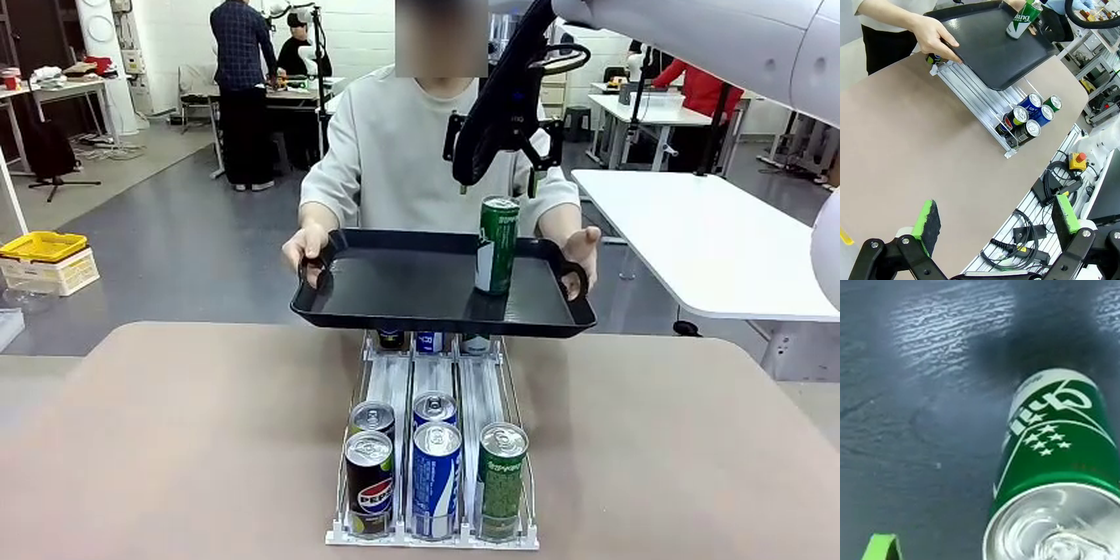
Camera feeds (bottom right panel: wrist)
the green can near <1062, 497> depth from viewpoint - 17.9 cm
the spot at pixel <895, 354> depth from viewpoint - 35.0 cm
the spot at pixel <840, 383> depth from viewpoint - 36.4 cm
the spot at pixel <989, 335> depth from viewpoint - 33.5 cm
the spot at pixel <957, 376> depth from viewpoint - 34.8 cm
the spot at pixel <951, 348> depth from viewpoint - 34.2 cm
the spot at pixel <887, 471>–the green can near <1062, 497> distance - 22.7 cm
